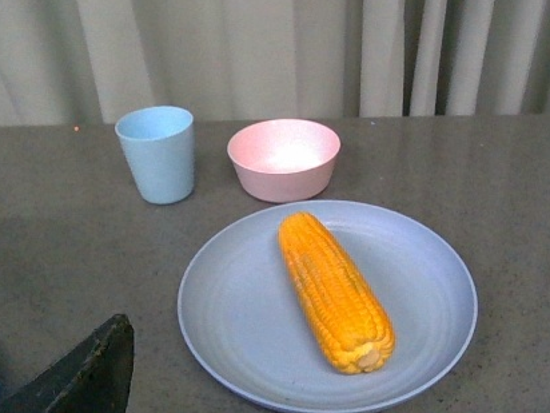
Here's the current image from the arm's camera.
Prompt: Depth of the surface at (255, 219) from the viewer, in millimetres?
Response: 479 millimetres

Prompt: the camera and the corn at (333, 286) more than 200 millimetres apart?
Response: yes

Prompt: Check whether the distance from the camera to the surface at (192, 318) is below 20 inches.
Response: yes

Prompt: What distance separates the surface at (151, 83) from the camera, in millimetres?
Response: 696 millimetres

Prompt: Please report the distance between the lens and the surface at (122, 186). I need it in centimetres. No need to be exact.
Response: 59 centimetres

